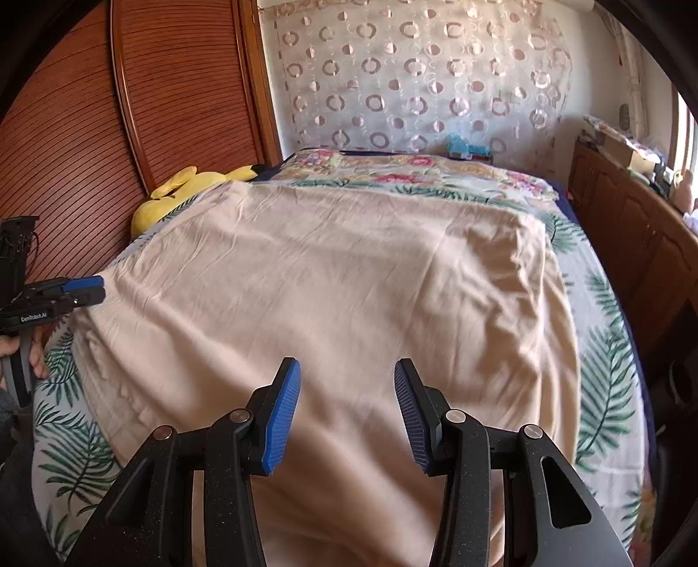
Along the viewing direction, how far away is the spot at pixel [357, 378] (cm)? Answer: 15.4
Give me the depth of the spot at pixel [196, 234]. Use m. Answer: 0.306
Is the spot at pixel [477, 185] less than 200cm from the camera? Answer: yes
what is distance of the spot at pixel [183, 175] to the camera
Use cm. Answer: 74.0
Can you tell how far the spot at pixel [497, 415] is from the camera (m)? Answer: 0.118
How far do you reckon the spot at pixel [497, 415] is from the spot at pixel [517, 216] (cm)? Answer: 21.2
